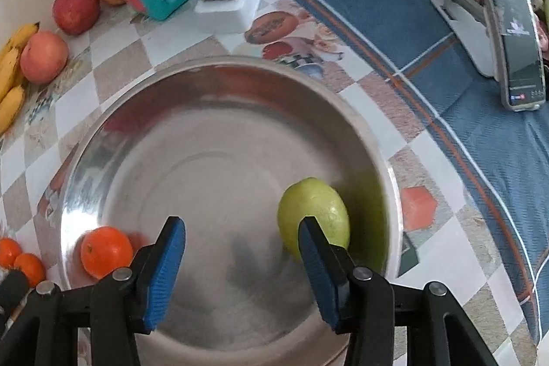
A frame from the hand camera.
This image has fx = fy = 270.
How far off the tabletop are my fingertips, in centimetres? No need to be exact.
4 centimeters
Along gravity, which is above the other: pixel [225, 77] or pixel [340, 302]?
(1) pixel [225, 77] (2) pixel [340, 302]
(2) pixel [340, 302]
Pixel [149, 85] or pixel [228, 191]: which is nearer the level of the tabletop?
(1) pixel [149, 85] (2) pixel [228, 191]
(2) pixel [228, 191]
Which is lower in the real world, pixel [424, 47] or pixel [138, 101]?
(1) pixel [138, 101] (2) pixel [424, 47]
(2) pixel [424, 47]
